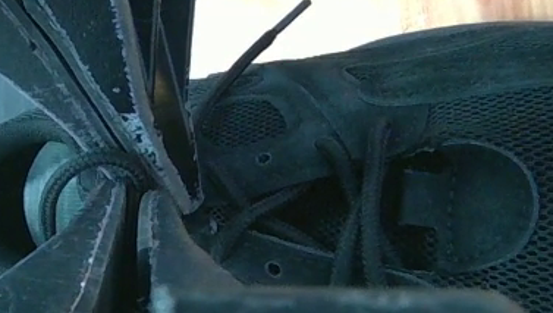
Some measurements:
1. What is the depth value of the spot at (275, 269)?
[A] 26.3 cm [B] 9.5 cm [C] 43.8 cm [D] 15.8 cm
D
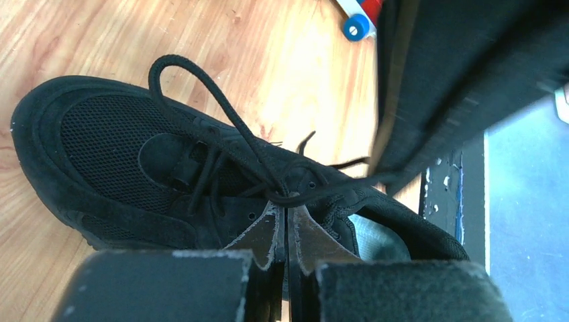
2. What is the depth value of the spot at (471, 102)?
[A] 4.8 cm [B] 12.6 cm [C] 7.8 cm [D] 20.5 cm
C
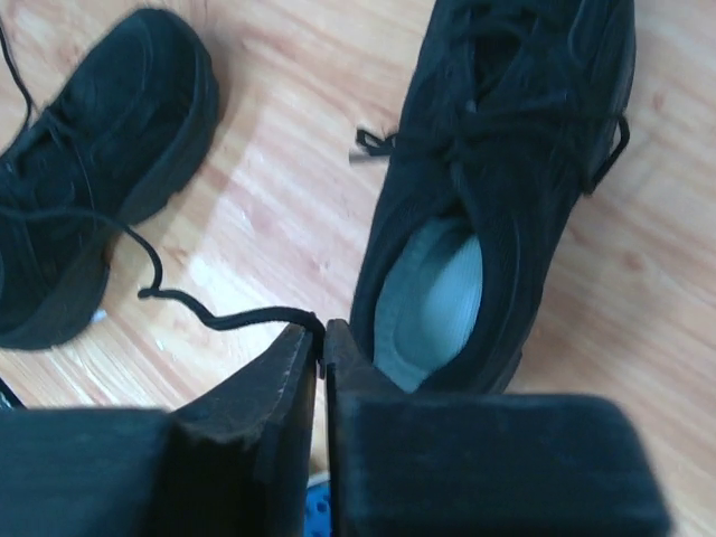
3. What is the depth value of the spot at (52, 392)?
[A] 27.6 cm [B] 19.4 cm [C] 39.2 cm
C
